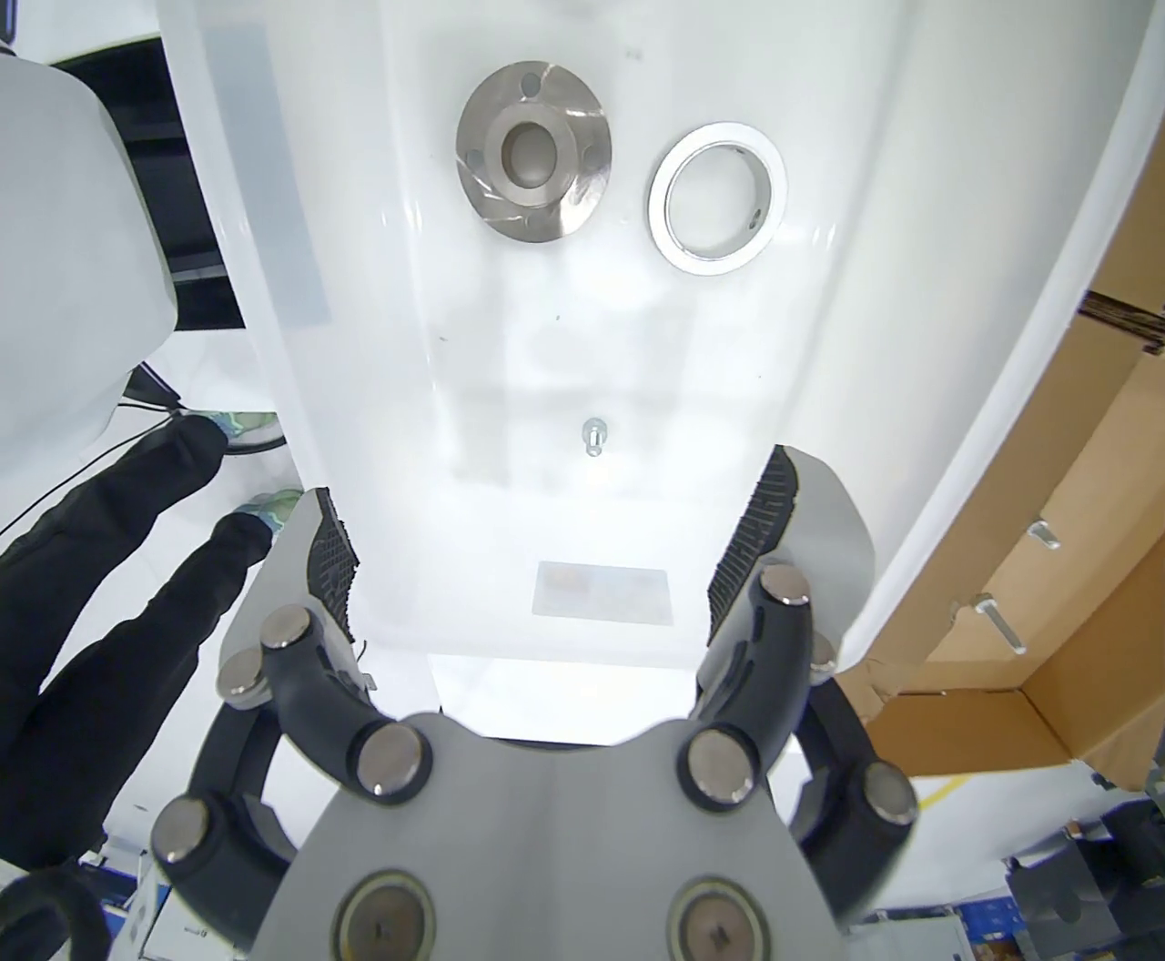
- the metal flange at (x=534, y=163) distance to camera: 144 millimetres
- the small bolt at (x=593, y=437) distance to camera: 214 millimetres
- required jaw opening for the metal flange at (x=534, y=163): 54 millimetres
